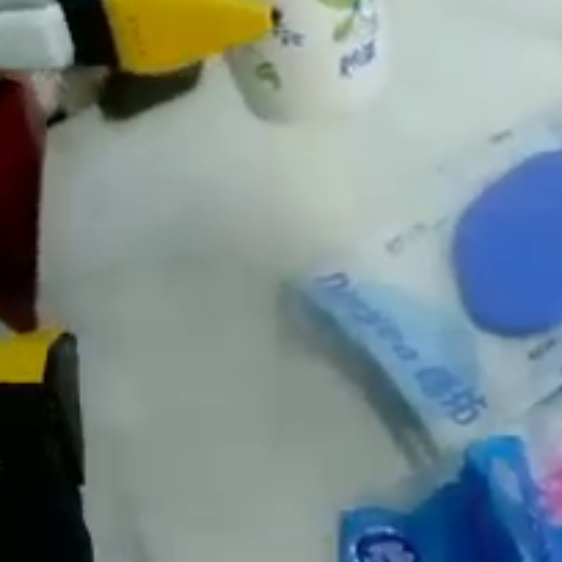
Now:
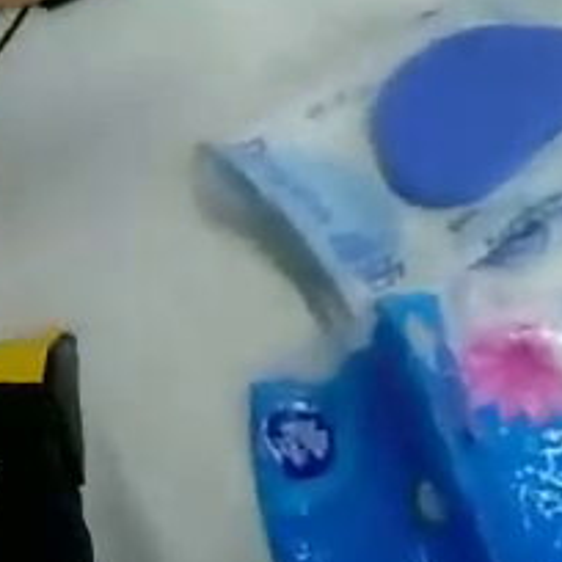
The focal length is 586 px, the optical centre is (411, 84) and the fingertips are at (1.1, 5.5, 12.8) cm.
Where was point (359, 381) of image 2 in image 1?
[445, 512]
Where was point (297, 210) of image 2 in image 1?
[382, 348]
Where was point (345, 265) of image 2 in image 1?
[431, 400]
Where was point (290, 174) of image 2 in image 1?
[374, 311]
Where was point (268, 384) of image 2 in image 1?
[358, 512]
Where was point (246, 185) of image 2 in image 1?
[331, 324]
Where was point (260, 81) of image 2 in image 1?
[338, 214]
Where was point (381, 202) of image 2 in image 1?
[463, 336]
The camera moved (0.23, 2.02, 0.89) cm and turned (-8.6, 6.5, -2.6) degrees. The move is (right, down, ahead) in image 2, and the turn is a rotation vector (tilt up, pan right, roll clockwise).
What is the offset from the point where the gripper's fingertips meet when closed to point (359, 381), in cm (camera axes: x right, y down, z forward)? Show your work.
Match in image 1: (445, 512)
Lens distortion: too large to triangulate
Depth ≈ 13.5 cm
Right of the camera ≈ -1.3 cm
Down from the camera ≈ 7.6 cm
From the fingertips = (right, down, depth) − fingertips = (-1.3, 7.6, 13.5) − (1.1, 5.5, 12.8) = (-2.4, 2.1, 0.7) cm
Is that point where the fingertips would close? no
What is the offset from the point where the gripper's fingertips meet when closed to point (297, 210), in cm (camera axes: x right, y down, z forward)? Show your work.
Match in image 1: (382, 348)
Lens distortion: too large to triangulate
Depth ≈ 18.6 cm
Right of the camera = (x − centre x) × depth / focal length = (297 − 411) × 18.6 / 586 = -3.6 cm
Down from the camera = (y − centre y) × depth / focal length = (210 − 84) × 18.6 / 586 = 4.0 cm
From the fingertips = (right, down, depth) − fingertips = (-3.6, 4.0, 18.6) − (1.1, 5.5, 12.8) = (-4.7, -1.5, 5.8) cm
Is that point where the fingertips would close? no
